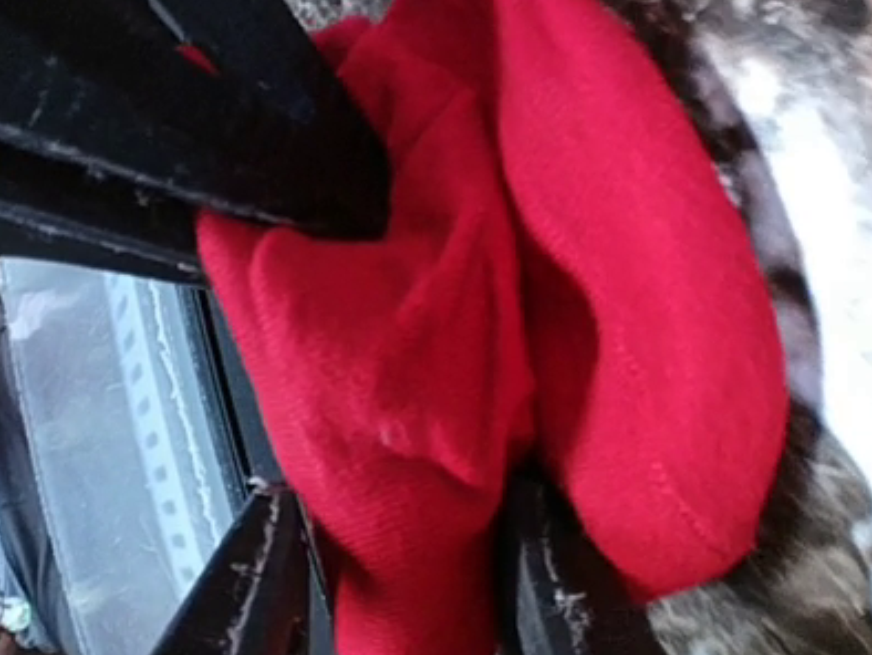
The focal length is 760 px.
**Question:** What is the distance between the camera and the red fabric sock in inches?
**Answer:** 2.9 inches.

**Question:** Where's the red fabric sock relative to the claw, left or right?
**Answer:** Right.

